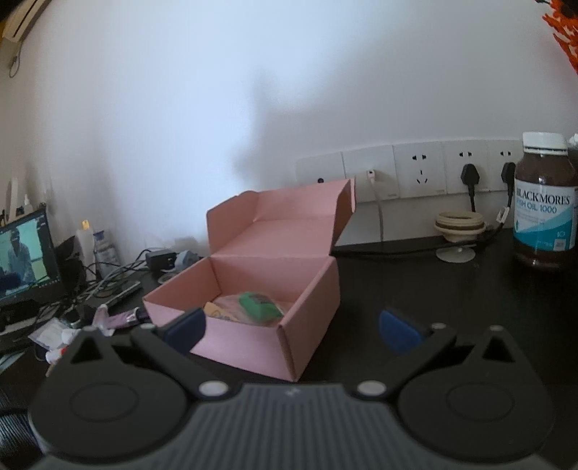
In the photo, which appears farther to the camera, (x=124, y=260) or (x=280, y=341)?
(x=124, y=260)

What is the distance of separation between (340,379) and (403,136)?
0.374 metres

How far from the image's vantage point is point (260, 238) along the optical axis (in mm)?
356

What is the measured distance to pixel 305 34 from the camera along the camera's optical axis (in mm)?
359

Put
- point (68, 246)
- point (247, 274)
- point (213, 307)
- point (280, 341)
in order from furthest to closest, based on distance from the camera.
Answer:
point (68, 246) > point (247, 274) > point (213, 307) > point (280, 341)

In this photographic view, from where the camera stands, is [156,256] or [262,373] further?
[156,256]

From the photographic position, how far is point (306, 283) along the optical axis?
0.957 feet

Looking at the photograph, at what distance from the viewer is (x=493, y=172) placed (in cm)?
34.7

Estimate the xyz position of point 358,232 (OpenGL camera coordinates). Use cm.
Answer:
(11.7, 2.4, -45.2)

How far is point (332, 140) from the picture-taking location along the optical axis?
418 millimetres

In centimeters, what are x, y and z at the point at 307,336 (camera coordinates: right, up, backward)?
(1.3, -7.1, -20.1)

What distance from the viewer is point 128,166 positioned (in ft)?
1.797

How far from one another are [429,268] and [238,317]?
24.1 centimetres

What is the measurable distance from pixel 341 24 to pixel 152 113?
0.433 meters

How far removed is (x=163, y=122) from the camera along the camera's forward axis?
486 mm

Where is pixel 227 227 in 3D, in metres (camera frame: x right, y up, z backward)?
(-0.091, 0.027, -0.373)

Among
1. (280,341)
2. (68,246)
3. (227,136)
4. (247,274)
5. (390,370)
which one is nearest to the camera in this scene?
(390,370)

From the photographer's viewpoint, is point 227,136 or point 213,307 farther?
point 227,136

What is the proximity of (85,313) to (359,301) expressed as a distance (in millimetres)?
376

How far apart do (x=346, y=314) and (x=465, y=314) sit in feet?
0.404

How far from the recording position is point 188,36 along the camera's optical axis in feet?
1.316

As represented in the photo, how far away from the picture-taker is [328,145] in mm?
422

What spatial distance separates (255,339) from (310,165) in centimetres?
33.0
